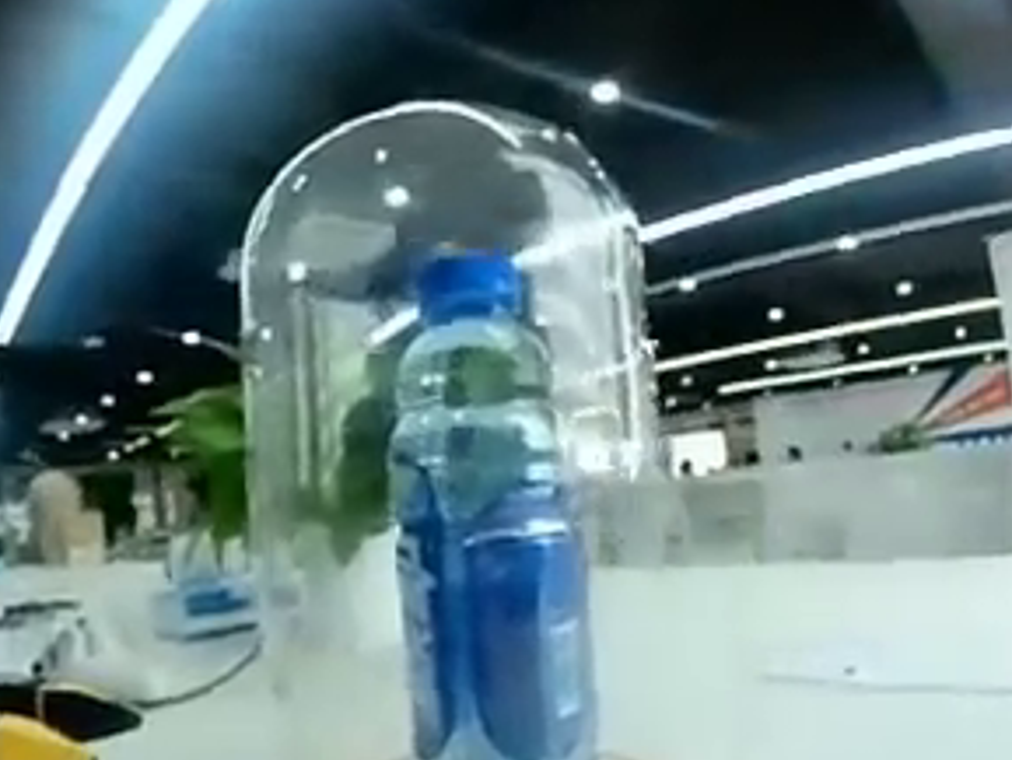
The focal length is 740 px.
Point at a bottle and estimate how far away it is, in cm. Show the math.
Pixel: (495, 586)
Edge pixels: (400, 547), (578, 532)
Span in pixels = sqrt((578 - 400)^2 + (547 - 532)^2) = 179 px
Actual span ≈ 6.2 cm
Distance = focal length * actual span / span in pixels = 740 * 6.2 / 179 = 25.6 cm
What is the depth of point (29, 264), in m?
3.735
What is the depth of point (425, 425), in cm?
25.8
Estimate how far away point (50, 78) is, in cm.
240.5
